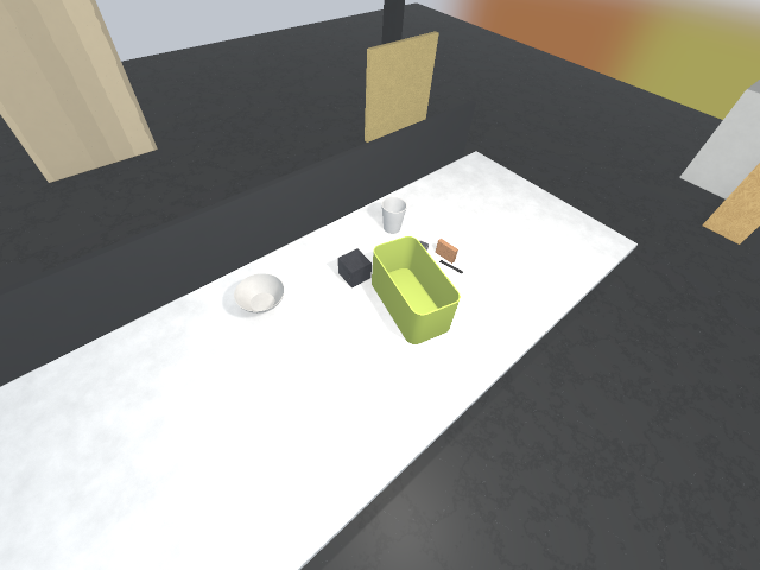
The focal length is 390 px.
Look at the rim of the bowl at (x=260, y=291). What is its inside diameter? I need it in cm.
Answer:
About 12.9 centimetres
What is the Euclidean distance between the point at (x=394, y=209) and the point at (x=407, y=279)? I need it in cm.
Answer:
About 27.2 centimetres
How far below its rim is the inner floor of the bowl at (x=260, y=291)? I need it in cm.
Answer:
About 4.6 centimetres
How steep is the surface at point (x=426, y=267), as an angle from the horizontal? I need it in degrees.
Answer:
About 90°
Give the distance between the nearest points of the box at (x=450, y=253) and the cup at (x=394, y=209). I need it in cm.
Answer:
About 14.0 centimetres
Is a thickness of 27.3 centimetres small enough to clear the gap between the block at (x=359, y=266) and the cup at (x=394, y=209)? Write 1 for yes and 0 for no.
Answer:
0
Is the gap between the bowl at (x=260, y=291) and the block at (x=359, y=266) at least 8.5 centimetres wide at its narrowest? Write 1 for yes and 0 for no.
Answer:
1
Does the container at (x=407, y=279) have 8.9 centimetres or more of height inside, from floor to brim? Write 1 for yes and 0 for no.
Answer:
1
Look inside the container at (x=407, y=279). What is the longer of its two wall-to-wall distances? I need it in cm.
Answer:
About 25.2 centimetres
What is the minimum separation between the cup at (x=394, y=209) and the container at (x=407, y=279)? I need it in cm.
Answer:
About 14.5 centimetres
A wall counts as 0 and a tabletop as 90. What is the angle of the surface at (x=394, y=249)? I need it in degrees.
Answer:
About 0°
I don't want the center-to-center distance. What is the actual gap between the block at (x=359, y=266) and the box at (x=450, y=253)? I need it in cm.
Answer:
About 23.8 centimetres
